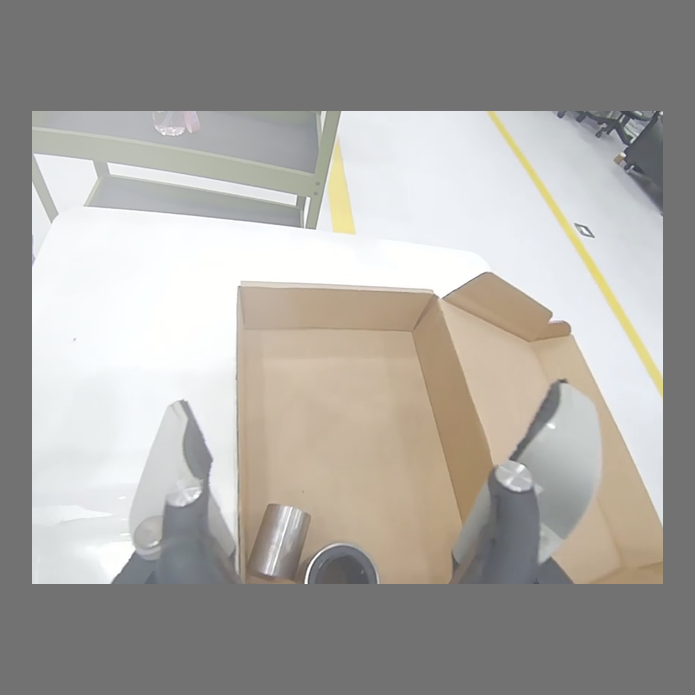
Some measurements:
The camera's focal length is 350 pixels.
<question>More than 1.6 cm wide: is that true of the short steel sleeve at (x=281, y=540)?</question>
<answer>yep</answer>
